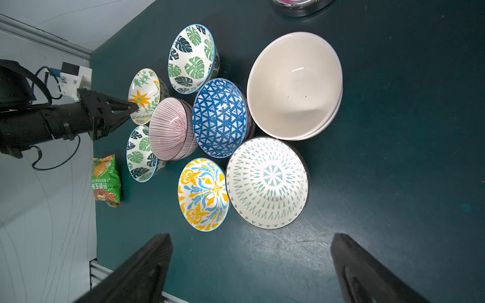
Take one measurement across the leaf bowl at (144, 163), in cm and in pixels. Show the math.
True span ≈ 11.2 cm
Edges: (131, 133), (152, 176)
Span in pixels = √((152 - 131)² + (176 - 133)²) = 48 px
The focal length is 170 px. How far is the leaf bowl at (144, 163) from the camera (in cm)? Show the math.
Depth = focal length × true span / span in pixels = 170 × 11.2 / 48 = 39.7 cm
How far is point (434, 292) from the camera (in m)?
0.20
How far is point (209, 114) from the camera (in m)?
0.32
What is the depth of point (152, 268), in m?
0.08
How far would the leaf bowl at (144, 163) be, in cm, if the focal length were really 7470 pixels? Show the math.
Depth = focal length × true span / span in pixels = 7470 × 11.2 / 48 = 1743.0 cm
